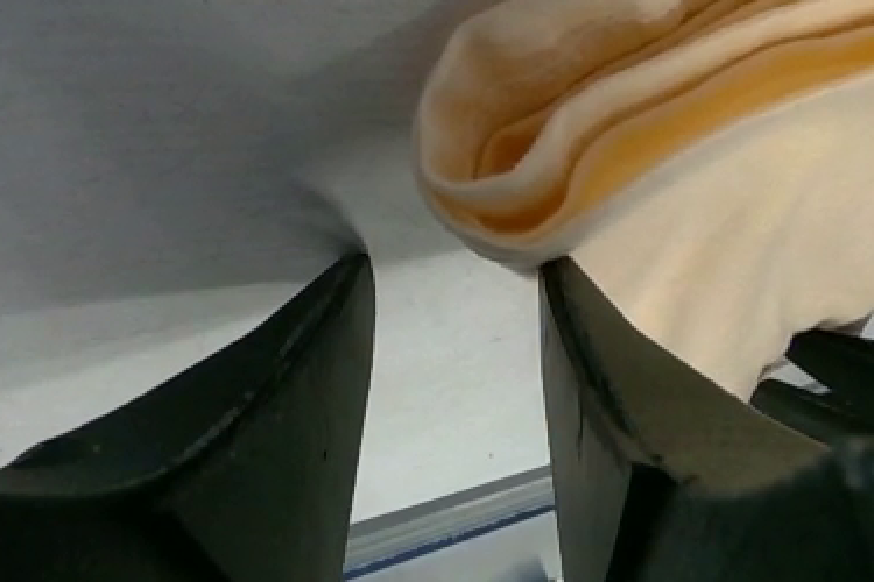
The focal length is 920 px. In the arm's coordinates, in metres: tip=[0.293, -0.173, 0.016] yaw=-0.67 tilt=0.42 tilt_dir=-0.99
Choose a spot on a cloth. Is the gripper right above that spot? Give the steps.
Cloth: pixel (742, 108)
Spot straight below the gripper: (439, 231)
Gap right in the picture ≈ 0.041 m
Gap up in the picture ≈ 0.032 m
Picture right, in the arm's axes = (cos(yaw), sin(yaw)) = (cos(-0.67), sin(-0.67)) = (0.784, -0.621)
Picture up, in the arm's axes = (-sin(yaw), cos(yaw)) = (0.621, 0.784)
Move = gap right × picture right + gap up × picture up = 0.041 × (0.784, -0.621) + 0.032 × (0.621, 0.784) = (0.052, 0.000) m
New position = tip + move = (0.293, -0.173) + (0.052, 0.000) = (0.345, -0.173) m
Distance to move = √(0.052² + 0.000²) = 0.052 m
Lined up (within 0.02 m)? 0.052 ≥ 0.02, so no
